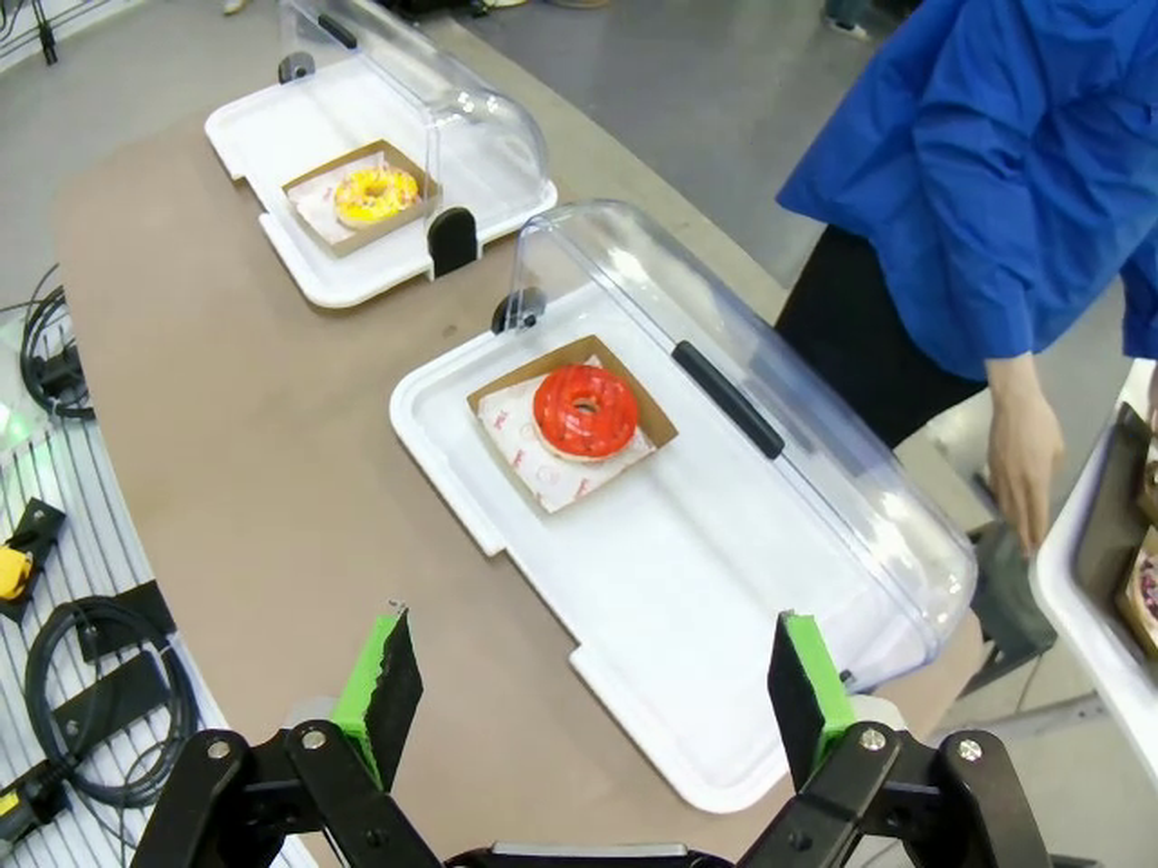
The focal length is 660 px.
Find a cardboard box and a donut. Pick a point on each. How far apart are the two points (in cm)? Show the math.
Cardboard box: pixel (597, 474), depth ≈ 56.5 cm
Donut: pixel (585, 405), depth ≈ 57.0 cm
Gap across the image ≈ 6.1 cm
Depth gap = 57.0 - 56.5 = 0.5 cm
Distance = sqrt(gap across the image^2 + depth gap^2) = sqrt(6.1^2 + 0.5^2) = 6.1 cm
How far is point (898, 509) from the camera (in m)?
0.396
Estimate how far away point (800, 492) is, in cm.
38.3
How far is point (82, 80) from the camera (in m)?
2.124
